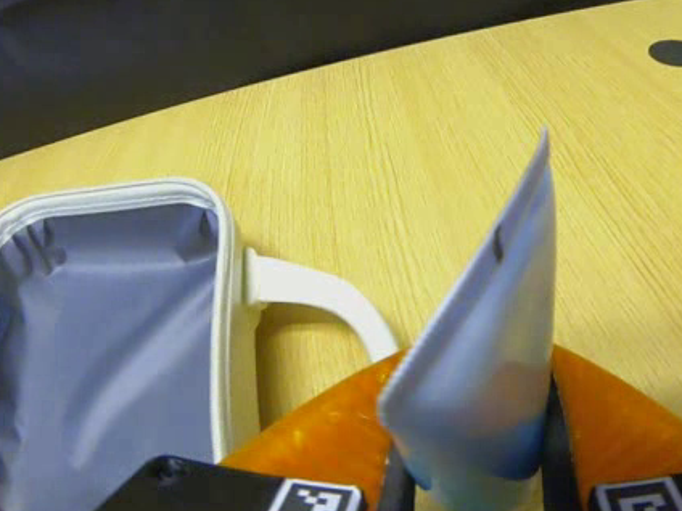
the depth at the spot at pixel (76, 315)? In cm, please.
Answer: About 31.9 cm
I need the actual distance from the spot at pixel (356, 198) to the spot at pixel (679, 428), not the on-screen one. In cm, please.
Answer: About 27.6 cm
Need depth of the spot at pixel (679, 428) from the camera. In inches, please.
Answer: About 3.5 in
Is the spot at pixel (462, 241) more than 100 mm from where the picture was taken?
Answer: Yes
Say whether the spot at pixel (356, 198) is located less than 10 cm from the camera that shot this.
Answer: No
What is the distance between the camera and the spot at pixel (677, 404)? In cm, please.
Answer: About 18.7 cm
